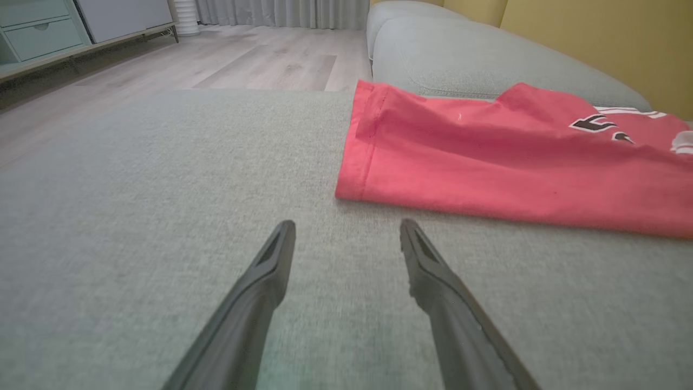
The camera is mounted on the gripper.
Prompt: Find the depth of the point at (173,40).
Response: 233.7cm

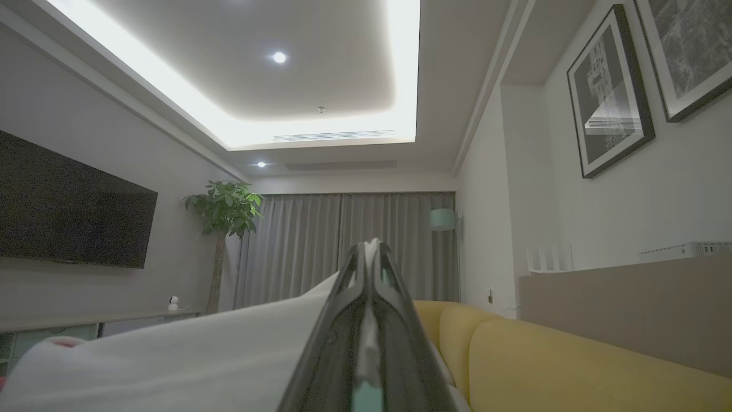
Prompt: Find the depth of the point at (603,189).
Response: 121.9cm

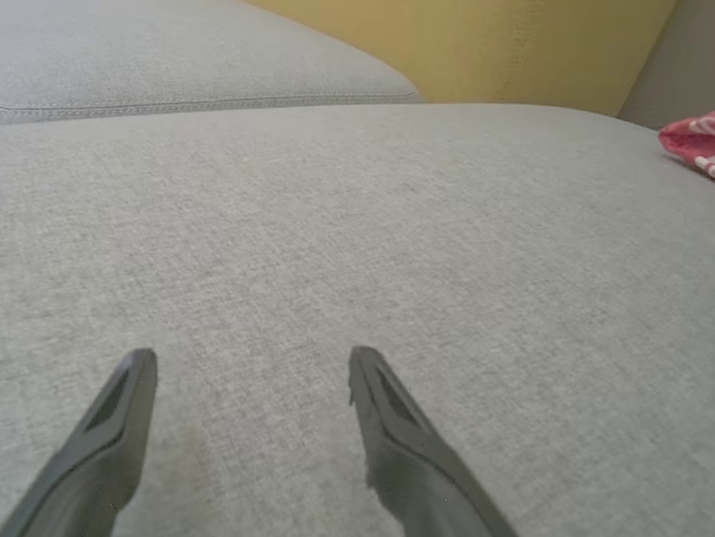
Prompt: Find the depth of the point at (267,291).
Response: 14.8cm

